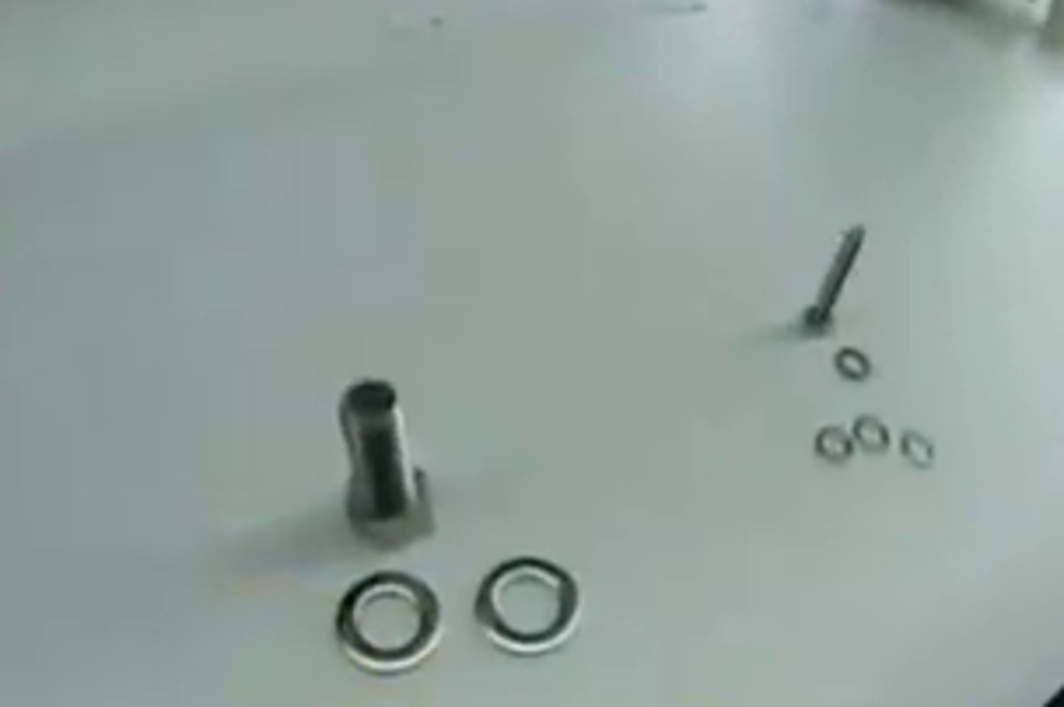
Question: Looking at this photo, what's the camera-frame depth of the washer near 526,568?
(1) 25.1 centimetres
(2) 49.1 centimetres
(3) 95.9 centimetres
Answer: 1

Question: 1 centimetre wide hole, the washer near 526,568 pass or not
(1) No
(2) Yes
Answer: 1

